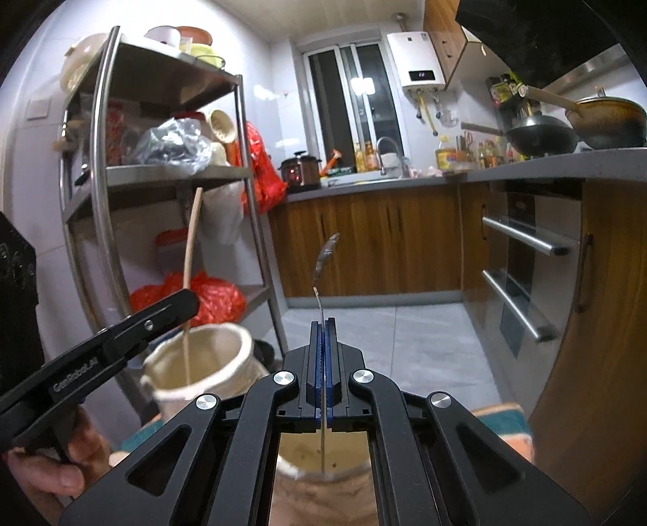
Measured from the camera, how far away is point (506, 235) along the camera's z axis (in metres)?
0.659

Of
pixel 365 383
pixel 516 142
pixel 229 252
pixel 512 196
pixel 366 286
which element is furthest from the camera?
pixel 366 286

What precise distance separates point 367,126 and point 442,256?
4.245 ft

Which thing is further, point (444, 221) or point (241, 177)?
point (444, 221)

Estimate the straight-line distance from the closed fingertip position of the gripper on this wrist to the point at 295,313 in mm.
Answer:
1622

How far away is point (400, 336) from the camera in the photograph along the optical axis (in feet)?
4.055

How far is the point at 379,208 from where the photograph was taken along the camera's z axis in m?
1.393

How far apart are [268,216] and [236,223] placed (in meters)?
0.582

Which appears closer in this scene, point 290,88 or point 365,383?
point 365,383

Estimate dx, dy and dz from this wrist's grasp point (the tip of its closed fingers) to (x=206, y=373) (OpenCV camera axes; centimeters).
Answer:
(-8.8, 4.2, 3.0)

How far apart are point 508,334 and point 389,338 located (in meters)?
0.667

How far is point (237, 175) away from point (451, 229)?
1172 mm

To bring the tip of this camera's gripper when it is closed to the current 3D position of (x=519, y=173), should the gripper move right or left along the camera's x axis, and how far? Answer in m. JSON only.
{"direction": "right", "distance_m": 0.497}

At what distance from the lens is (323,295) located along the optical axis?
1681 mm

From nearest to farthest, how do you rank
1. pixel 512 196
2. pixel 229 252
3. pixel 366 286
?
pixel 512 196
pixel 229 252
pixel 366 286

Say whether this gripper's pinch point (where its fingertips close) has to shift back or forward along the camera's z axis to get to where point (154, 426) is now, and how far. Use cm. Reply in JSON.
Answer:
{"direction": "forward", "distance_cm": 9.4}

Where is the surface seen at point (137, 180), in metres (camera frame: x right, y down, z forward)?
(-0.380, -0.179, 0.380)

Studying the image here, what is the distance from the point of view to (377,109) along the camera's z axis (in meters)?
1.799

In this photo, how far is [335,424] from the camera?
67mm

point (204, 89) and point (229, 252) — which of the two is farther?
point (229, 252)

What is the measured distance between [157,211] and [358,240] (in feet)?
3.616

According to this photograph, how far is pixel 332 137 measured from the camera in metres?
1.981

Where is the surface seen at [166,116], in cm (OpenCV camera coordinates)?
(-66.7, -64.3, 75.4)

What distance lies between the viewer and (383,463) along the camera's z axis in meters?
0.046

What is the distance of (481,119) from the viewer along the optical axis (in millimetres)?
1253

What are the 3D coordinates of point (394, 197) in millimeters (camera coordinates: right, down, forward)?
(405, -402, 1348)

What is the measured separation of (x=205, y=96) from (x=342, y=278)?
1.288 meters
